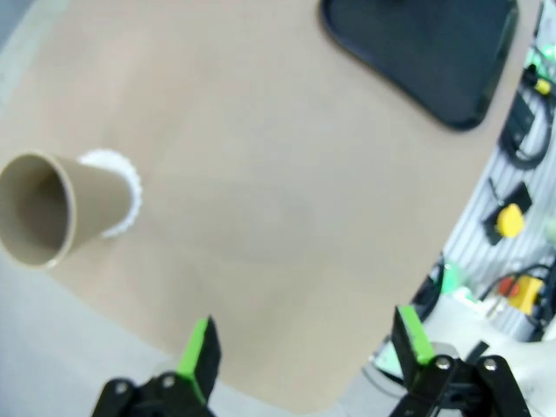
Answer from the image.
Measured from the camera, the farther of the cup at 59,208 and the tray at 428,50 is the tray.
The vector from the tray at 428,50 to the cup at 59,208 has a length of 476 mm.
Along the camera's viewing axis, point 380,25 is 345 mm out.
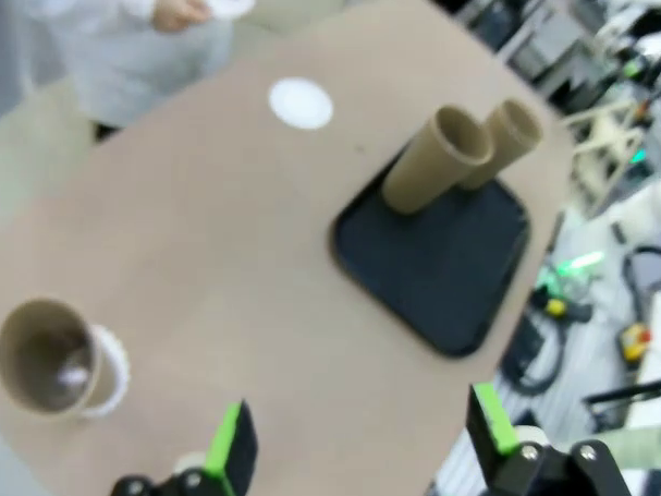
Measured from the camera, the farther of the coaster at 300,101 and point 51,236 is the coaster at 300,101.
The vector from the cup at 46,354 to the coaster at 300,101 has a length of 478 mm.
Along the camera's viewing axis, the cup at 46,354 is 295 mm out.
